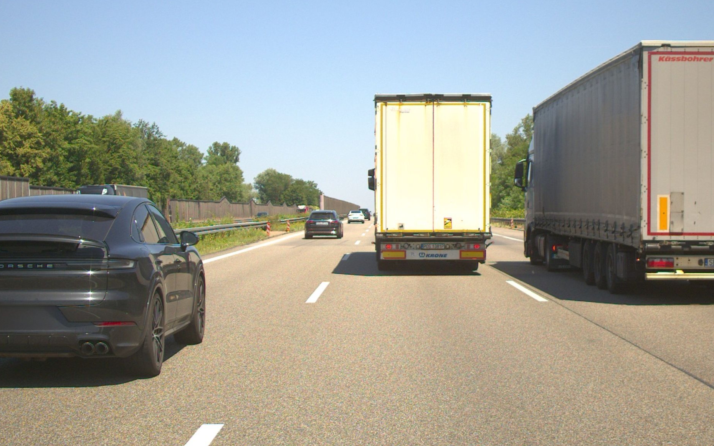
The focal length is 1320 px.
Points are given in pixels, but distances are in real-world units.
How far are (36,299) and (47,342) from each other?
305 mm

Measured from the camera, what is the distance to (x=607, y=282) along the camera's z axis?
24234 mm

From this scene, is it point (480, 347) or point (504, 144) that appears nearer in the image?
point (480, 347)

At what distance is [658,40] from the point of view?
19273 millimetres

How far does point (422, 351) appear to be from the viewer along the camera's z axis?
1383 cm

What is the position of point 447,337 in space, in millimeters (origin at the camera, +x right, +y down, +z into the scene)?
(1062, 1336, 15417)

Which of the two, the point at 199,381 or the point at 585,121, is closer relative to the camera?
the point at 199,381

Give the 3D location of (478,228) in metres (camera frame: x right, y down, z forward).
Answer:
(2.58, 0.13, 28.05)

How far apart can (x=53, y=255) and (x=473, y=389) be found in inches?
147

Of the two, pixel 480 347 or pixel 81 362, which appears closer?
pixel 81 362

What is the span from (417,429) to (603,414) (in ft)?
5.10

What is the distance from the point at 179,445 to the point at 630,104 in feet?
48.6

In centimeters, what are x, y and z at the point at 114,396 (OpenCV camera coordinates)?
(-178, 127, 970)

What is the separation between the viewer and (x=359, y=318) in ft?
59.2

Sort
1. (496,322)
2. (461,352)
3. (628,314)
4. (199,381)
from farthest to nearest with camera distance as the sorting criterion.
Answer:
(628,314)
(496,322)
(461,352)
(199,381)

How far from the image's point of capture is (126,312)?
10.2 metres

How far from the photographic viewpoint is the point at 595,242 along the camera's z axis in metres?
26.5

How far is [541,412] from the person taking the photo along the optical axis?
9786mm

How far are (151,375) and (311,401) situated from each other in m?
2.12

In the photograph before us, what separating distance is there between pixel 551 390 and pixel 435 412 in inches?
61.5

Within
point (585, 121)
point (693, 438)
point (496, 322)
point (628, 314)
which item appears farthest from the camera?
point (585, 121)

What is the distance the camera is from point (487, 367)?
12.6 metres

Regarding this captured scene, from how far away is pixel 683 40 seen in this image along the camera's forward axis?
18.8m
